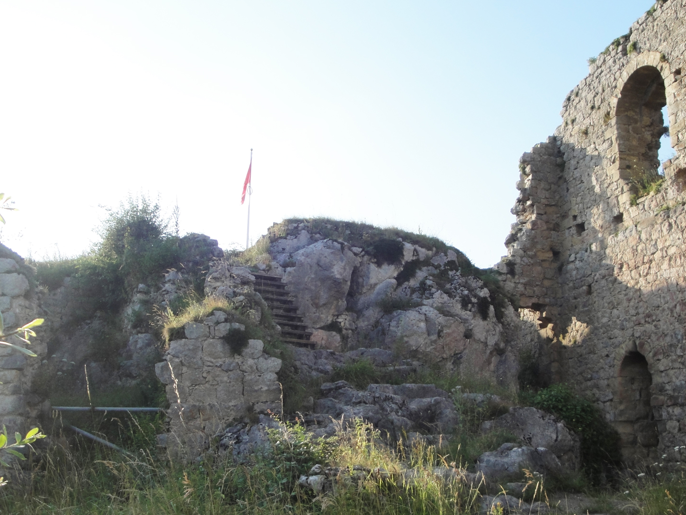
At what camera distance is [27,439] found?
2.44 meters

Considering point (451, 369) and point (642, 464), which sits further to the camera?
point (451, 369)

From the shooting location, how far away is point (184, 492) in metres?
5.11

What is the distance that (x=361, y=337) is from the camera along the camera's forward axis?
1369 cm

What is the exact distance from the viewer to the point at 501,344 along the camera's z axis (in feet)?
45.1

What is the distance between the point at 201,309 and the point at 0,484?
5.26 meters

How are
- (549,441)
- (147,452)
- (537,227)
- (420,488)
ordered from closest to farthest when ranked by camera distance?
1. (420,488)
2. (147,452)
3. (549,441)
4. (537,227)

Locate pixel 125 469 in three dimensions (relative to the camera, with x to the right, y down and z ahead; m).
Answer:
(-2.08, 2.02, 5.71)

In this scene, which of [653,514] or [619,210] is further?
[619,210]

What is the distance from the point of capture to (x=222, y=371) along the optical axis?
7847 millimetres

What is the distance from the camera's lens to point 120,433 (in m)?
7.92

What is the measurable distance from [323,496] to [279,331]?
17.3 feet

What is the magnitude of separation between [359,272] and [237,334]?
287 inches

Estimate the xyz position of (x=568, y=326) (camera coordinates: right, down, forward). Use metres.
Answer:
(4.85, 1.48, 13.07)

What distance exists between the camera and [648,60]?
38.6ft

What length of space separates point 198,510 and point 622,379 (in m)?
9.19

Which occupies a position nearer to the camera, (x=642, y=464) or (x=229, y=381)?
(x=229, y=381)

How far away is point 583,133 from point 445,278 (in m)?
4.51

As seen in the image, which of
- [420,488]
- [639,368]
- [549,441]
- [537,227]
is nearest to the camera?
[420,488]

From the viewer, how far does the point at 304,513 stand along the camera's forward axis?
4781mm

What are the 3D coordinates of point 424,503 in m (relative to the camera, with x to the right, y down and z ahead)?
(0.62, 1.89, 4.63)

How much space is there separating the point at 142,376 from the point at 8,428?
295cm

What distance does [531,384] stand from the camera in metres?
12.8
